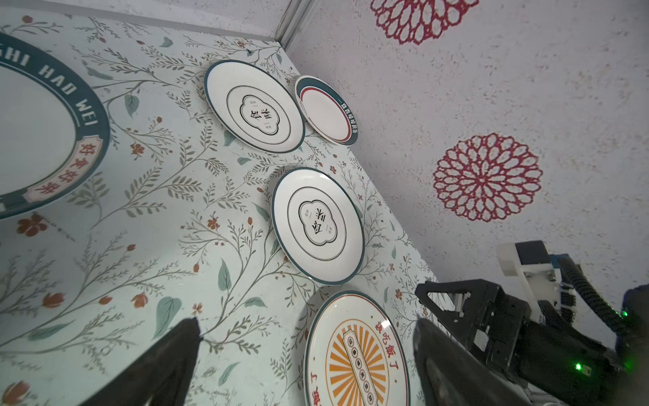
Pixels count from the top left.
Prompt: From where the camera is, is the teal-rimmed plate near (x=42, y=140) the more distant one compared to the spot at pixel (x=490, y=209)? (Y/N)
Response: N

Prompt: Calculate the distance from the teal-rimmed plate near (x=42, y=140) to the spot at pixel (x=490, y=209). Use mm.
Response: 682

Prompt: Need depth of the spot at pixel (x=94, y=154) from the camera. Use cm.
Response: 21.6

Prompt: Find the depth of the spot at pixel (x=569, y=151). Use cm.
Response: 37.8

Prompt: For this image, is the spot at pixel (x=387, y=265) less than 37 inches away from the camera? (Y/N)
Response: Y

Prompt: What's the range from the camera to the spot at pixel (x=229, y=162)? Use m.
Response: 0.321

